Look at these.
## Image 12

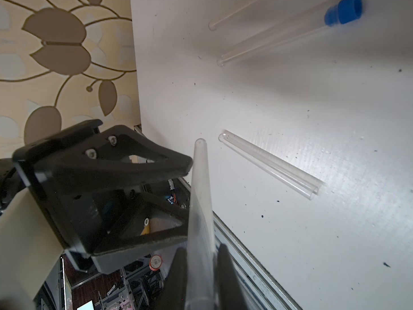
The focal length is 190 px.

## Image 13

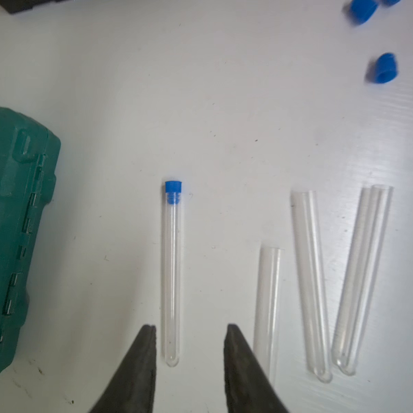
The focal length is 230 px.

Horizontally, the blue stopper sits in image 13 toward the right.
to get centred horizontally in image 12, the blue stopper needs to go left.
